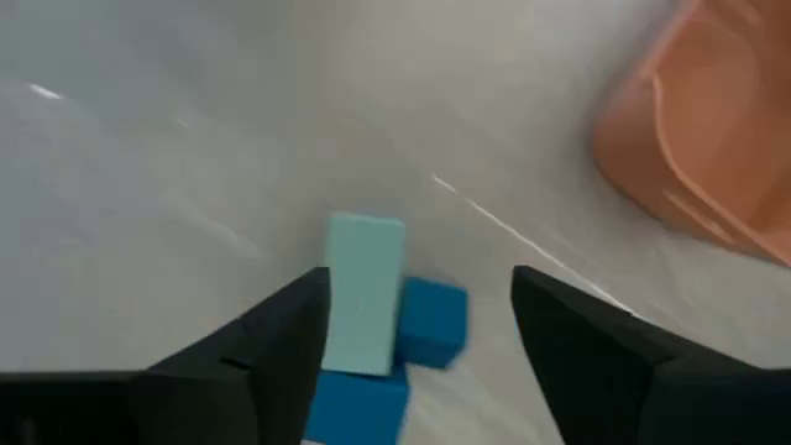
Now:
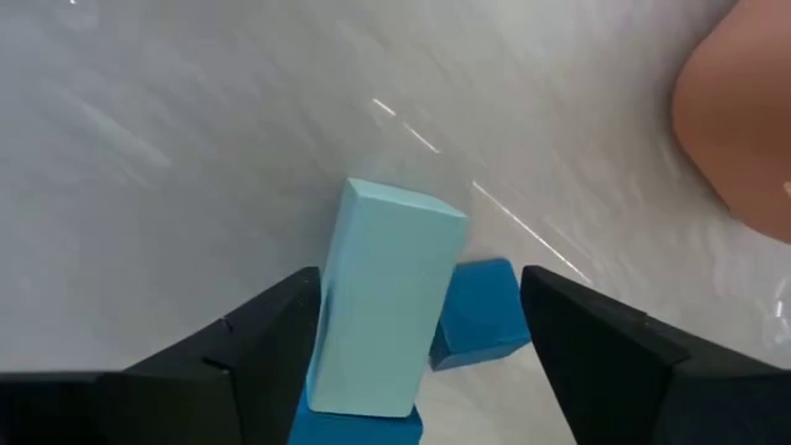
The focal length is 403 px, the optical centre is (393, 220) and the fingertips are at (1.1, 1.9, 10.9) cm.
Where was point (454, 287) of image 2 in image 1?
[409, 294]
